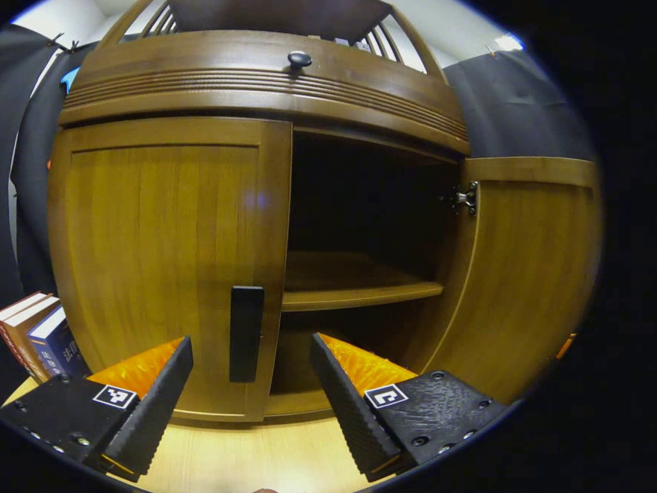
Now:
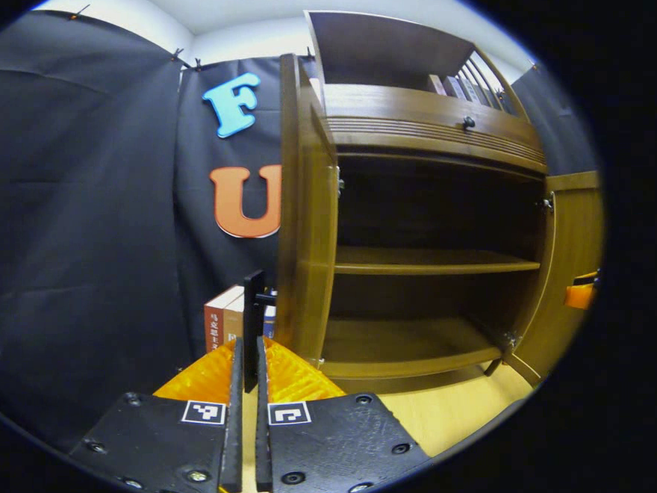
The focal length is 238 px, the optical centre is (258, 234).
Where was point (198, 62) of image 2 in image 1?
[74, 44]
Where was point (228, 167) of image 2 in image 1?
hidden
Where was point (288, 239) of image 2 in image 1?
moved
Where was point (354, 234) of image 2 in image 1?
hidden
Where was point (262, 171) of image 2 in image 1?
hidden
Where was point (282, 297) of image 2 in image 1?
moved
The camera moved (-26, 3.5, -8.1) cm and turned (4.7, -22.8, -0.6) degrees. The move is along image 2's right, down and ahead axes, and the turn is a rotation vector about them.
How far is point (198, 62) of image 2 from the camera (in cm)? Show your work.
Match in image 1: (74, 44)
Lens distortion: too large to triangulate
Depth by eye ~ 83.2 cm
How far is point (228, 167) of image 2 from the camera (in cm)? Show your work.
Match in image 1: hidden, so can't triangulate
Depth by eye ~ 83.1 cm
